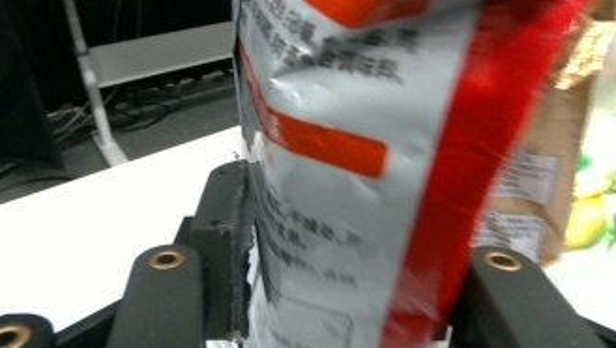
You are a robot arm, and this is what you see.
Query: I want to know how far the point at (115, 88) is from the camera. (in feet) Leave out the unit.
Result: 5.5
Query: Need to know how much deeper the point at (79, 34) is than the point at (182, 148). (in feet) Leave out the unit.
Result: 2.9
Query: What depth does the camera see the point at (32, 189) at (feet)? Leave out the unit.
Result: 4.4
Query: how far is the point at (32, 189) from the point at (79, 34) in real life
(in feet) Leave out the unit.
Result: 1.8
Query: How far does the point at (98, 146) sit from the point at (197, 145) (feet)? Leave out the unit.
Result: 4.5
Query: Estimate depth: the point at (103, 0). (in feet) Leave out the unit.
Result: 4.5
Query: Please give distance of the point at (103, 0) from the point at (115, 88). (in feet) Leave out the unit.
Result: 1.3
